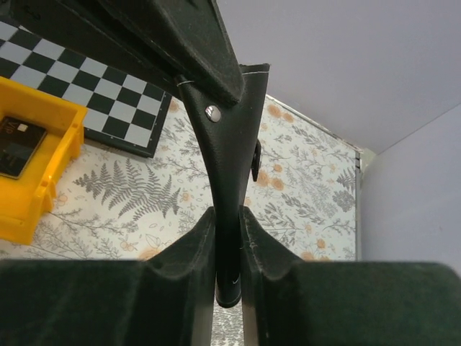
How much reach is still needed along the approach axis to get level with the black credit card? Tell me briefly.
21.3 centimetres forward.
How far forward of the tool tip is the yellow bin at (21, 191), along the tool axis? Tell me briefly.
About 14.0 centimetres.
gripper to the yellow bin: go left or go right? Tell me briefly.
The yellow bin? left.
